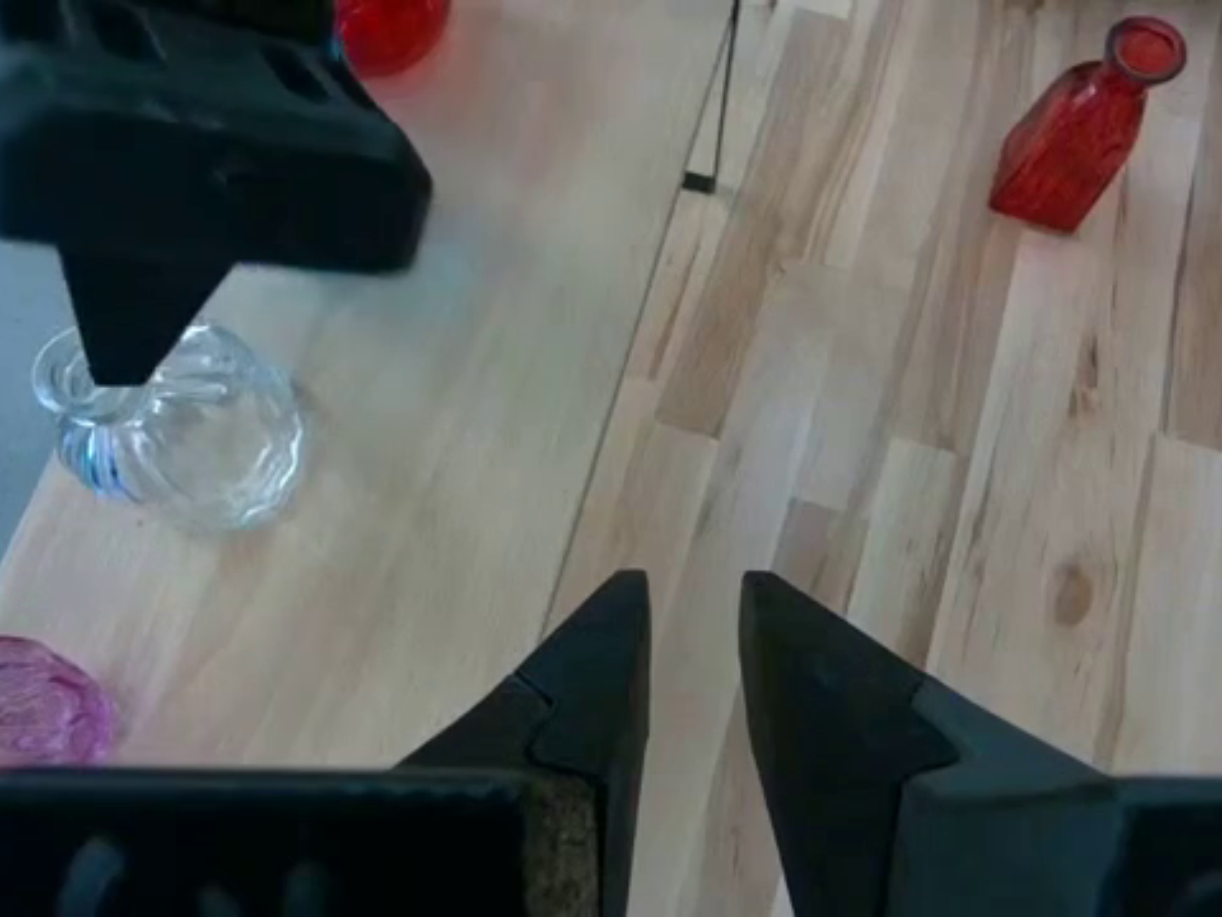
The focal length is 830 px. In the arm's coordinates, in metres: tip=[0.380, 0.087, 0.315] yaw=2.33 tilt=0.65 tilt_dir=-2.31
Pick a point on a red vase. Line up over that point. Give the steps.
Red vase: pixel (1067, 143)
Where the gripper would land: (688, 692)
Offset right in the image ≈ 0.204 m
Offset up in the image ≈ 0.272 m
Image right, in the arm's axes = (cos(yaw), sin(yaw)) = (cos(2.33), sin(2.33)) = (-0.688, 0.725)
Image up, in the arm's axes = (-sin(yaw), cos(yaw)) = (-0.725, -0.688)
Move = offset right · image right + offset up · image up = 0.204 · (-0.688, 0.725) + 0.272 · (-0.725, -0.688) = (-0.338, -0.039) m
Goal = tip + move = (0.380, 0.087) + (-0.338, -0.039) = (0.042, 0.048) m
Length of the move = √((-0.338)² + (-0.039)²) = 0.340 m
Already lined up (within 0.02 m)? 0.340 ≥ 0.02, so no
